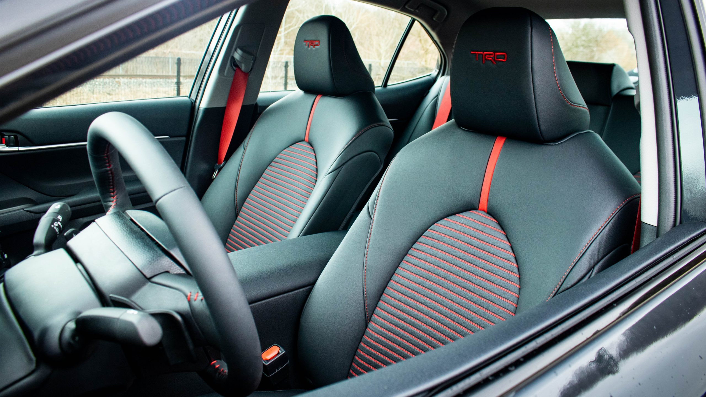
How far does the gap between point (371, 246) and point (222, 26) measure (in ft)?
5.09

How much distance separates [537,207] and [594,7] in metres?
1.70

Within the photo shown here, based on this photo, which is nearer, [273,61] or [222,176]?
[222,176]

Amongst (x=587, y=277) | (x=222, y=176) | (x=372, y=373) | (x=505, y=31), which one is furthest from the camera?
(x=222, y=176)

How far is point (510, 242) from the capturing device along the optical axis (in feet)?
3.50

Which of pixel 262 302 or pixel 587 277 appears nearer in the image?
pixel 587 277

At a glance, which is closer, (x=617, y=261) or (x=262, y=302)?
(x=617, y=261)

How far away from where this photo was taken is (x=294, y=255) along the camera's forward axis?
138 centimetres

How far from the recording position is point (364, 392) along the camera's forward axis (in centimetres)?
51

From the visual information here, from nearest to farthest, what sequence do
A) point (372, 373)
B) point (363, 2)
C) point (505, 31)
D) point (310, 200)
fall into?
point (372, 373), point (505, 31), point (310, 200), point (363, 2)

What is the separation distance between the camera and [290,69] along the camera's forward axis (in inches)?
101

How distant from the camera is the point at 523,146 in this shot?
113cm

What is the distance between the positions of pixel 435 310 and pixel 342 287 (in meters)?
0.24

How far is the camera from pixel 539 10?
240 cm

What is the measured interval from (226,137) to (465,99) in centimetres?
142

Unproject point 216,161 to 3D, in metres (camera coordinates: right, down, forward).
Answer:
(-0.66, -0.18, 2.31)

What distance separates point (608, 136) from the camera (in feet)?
8.46

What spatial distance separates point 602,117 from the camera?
2604mm

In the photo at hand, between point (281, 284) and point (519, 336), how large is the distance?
0.79 meters

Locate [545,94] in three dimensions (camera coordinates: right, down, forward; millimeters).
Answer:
(424, -230, 1051)

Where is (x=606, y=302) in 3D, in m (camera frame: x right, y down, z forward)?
(0.35, 0.15, 0.66)

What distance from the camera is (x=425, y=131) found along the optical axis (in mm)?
2877

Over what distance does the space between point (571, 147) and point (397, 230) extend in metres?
0.44
